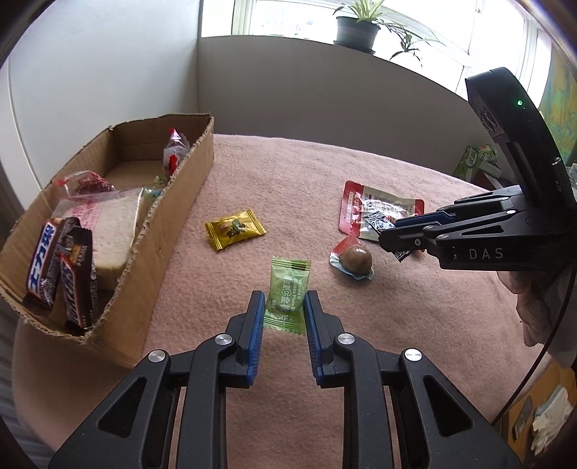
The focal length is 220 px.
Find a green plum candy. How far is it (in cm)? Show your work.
Pixel: (288, 277)
Edges: (283, 331), (293, 259)
Apparent size = √((293 - 283)² + (331 - 259)²) = 73 px
Actual size ≈ 4.2 cm
Distance from the camera = focal length × actual size / apparent size = 220 × 4.2 / 73 = 12.7 cm
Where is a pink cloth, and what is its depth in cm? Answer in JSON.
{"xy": [288, 173], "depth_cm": 25.8}
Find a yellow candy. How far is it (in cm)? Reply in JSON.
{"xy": [234, 228], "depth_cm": 18.1}
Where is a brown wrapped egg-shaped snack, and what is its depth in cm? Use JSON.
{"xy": [355, 259], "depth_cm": 17.0}
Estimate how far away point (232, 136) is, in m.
0.307
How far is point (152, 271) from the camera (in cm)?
12.3
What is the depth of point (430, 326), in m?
0.147
